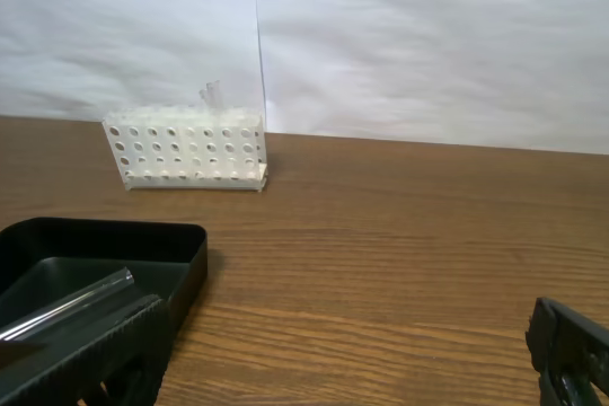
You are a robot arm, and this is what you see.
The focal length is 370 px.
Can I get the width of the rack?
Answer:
0.103 meters
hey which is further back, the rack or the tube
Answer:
the rack
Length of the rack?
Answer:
0.193 meters
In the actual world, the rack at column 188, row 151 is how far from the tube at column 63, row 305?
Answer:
0.217 meters
